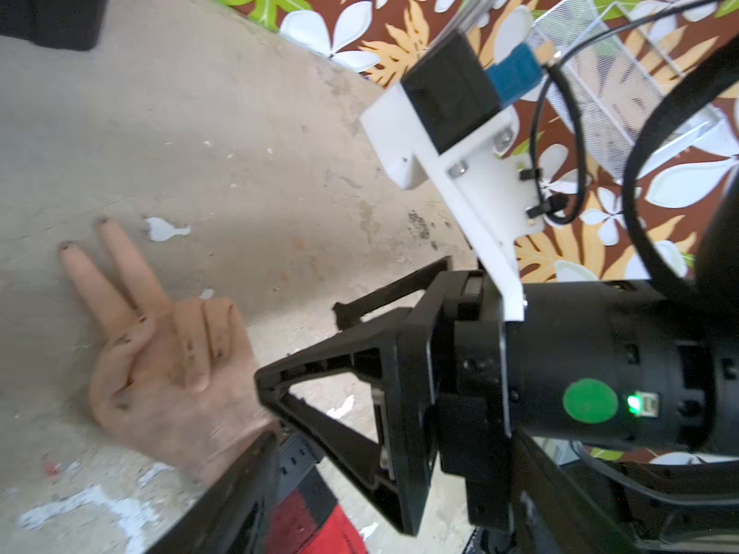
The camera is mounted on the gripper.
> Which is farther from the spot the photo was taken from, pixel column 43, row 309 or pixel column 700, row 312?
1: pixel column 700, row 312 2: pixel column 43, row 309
2
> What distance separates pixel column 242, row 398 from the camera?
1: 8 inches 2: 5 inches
1
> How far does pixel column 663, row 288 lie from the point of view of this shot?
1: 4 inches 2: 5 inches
1
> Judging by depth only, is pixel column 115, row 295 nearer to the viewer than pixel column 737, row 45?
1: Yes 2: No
2
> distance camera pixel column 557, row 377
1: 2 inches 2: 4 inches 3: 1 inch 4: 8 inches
2
